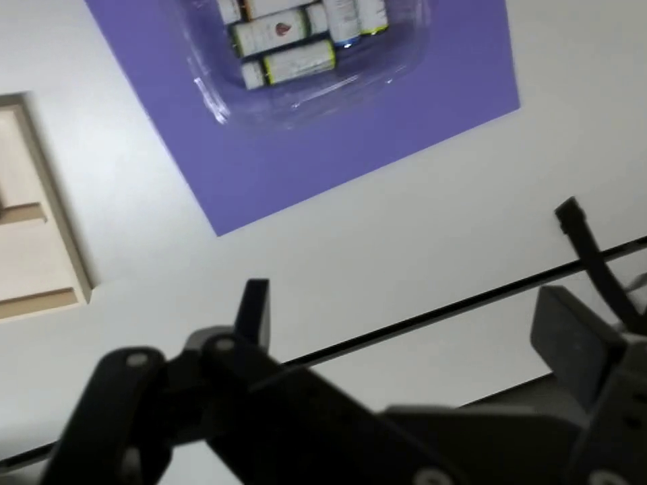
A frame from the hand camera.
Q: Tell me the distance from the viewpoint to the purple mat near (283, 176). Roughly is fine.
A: about 471 millimetres
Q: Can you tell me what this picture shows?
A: A black gripper is over a white surface, with a clear plastic container of small labelled bottles on a purple sheet and part of a light wooden tray at the left.
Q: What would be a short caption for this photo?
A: Robot gripper above a tabletop
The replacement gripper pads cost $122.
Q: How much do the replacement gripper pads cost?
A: The replacement gripper pads cost $122.
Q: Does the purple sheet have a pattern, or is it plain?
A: The purple sheet is plain, with no pattern on it.
